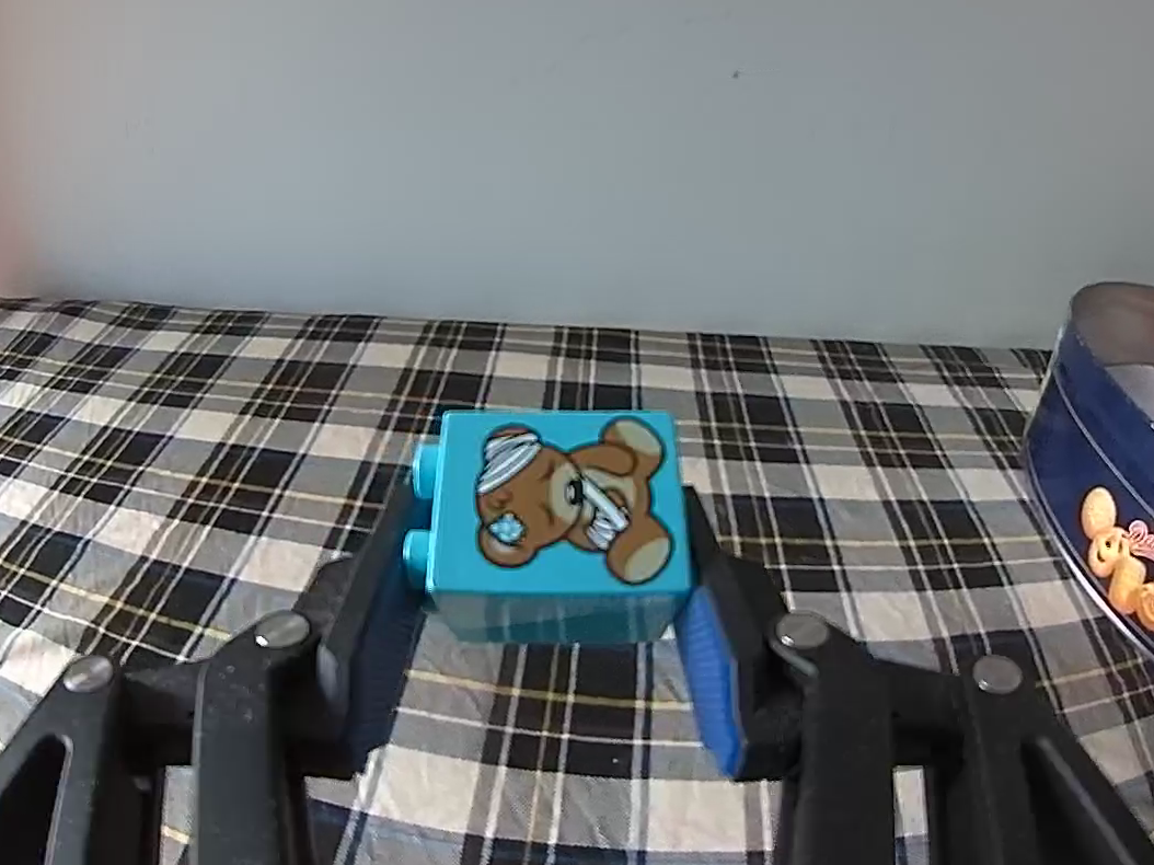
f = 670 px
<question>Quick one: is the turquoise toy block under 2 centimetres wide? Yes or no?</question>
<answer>No</answer>
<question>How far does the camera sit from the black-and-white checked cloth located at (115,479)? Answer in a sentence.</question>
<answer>I'd say 23.3 centimetres.</answer>
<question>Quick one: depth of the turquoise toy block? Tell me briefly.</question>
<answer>Around 9.2 centimetres.</answer>
